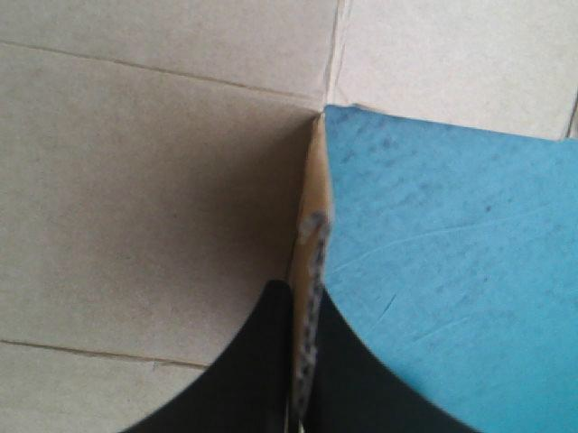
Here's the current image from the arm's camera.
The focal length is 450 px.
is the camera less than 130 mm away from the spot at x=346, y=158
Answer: No
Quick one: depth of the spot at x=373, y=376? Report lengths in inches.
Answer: About 3.0 in
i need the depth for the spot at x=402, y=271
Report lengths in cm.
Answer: About 18.4 cm
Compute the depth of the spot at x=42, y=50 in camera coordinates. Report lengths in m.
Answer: About 0.142 m
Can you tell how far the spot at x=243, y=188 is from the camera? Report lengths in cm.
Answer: About 16.4 cm
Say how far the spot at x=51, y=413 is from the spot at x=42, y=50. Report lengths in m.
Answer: About 0.137 m
